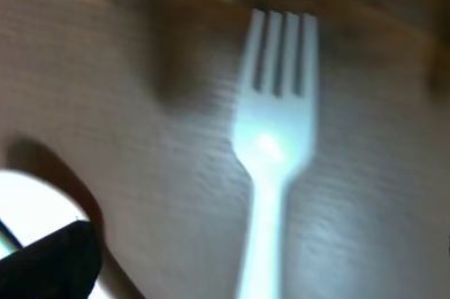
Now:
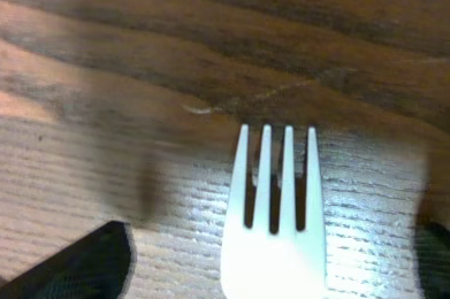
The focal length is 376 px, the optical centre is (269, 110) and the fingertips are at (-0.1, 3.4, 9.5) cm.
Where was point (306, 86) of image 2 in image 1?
out of view
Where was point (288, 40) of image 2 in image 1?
out of view
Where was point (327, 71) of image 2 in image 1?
out of view
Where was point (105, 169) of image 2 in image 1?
[145, 49]
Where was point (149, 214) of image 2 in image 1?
[178, 90]
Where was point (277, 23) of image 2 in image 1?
out of view
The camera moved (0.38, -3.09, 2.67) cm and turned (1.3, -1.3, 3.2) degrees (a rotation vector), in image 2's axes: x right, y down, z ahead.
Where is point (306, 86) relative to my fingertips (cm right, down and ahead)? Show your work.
Match in image 1: out of view, so can't triangulate
Depth by eye ~ 8.4 cm
Right of the camera = (x - centre x) * depth / focal length = (306 - 269) * 8.4 / 376 = 0.8 cm
Down from the camera = (y - centre y) * depth / focal length = (86 - 110) * 8.4 / 376 = -0.5 cm
From the fingertips = (right, down, depth) - fingertips = (0.8, -0.5, 8.4) - (-0.1, 3.4, 9.5) = (0.9, -3.9, -1.1) cm
Between the fingers? no
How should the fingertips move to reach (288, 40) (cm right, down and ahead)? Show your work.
Match in image 1: out of view, so can't triangulate
Depth by eye ~ 8.0 cm
Right of the camera = (x - centre x) * depth / focal length = (288 - 269) * 8.0 / 376 = 0.4 cm
Down from the camera = (y - centre y) * depth / focal length = (40 - 110) * 8.0 / 376 = -1.5 cm
From the fingertips = (right, down, depth) - fingertips = (0.4, -1.5, 8.0) - (-0.1, 3.4, 9.5) = (0.5, -4.9, -1.5) cm
Between the fingers? no
